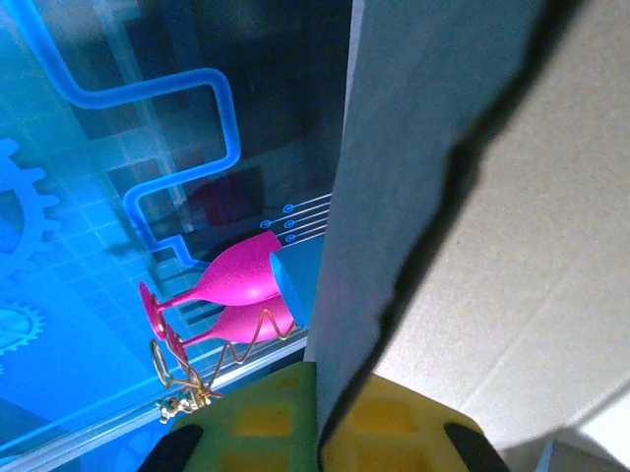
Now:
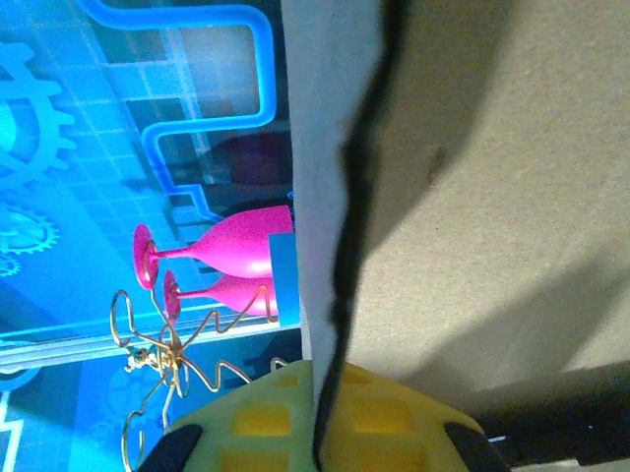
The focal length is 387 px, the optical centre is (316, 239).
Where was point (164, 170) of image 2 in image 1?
[146, 229]
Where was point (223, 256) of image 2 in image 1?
[225, 290]
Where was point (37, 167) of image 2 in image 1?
[22, 255]
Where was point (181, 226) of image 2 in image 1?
[166, 281]
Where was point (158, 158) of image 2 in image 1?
[140, 219]
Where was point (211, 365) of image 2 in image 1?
hidden
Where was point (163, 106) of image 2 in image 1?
[142, 169]
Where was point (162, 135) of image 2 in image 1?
[142, 195]
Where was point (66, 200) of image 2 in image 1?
[52, 282]
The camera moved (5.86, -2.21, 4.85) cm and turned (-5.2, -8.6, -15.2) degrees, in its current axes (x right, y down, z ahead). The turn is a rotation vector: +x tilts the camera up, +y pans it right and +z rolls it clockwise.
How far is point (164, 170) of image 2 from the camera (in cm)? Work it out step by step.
In image 1: (146, 229)
Lens distortion: small
With the camera's turn undone = (146, 229) rotated by (5.2, 8.6, 15.2) degrees = (222, 160)
Shift in x = 222 − 164 = 58 px
Pixels from centre = 222 − 316 = -94 px
Depth = (focal length × move right − pixels from centre × move ahead) / shift = (387 × 5.86 − (-94) × 4.85) / 58 = (2267.82 − (-455.9)) / 58 = 2723.72 / 58 = 47.0 cm
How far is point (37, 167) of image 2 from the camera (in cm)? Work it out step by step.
In image 1: (22, 255)
Lens distortion: small
With the camera's turn undone = (22, 255) rotated by (5.2, 8.6, 15.2) degrees = (112, 156)
Shift in x = 112 − 37 = 75 px
Pixels from centre = 112 − 316 = -204 px
Depth = (focal length × move right − pixels from centre × move ahead) / shift = (387 × 5.86 − (-204) × 4.85) / 75 = (2267.82 − (-989.4)) / 75 = 3257.22 / 75 = 43.4 cm
